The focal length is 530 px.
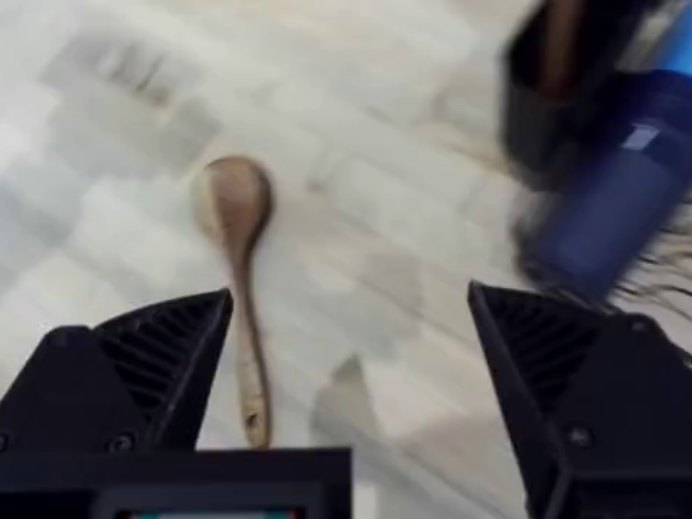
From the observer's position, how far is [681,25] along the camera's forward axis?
35.5cm

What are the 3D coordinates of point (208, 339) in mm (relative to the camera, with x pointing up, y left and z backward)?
(-24, 42, -161)

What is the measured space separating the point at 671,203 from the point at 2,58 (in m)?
0.607

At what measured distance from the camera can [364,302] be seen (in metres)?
0.413

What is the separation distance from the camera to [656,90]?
33.3 cm

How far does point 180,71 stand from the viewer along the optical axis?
493mm

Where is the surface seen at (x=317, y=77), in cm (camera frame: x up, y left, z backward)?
(16.4, 2.5, -47.2)

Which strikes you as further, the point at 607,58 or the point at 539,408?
the point at 607,58

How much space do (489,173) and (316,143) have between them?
14.8 cm

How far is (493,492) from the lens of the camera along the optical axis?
36.7cm

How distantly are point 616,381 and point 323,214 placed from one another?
32.8cm

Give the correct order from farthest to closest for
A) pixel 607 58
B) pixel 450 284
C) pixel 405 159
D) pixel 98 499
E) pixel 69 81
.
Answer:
pixel 69 81, pixel 405 159, pixel 450 284, pixel 607 58, pixel 98 499

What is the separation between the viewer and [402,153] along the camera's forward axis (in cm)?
44.1

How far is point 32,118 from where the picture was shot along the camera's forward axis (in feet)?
1.647

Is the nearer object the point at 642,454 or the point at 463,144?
the point at 642,454

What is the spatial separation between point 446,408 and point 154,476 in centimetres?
31.2

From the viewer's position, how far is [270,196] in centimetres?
44.3

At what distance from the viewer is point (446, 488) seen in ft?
1.221

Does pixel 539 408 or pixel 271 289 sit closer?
pixel 539 408

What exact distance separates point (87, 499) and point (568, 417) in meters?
0.101

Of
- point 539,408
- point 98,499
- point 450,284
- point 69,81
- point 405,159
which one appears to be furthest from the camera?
point 69,81

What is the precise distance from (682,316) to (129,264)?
0.432 metres

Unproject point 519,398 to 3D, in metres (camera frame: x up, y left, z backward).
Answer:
(-0.036, -0.045, -0.136)
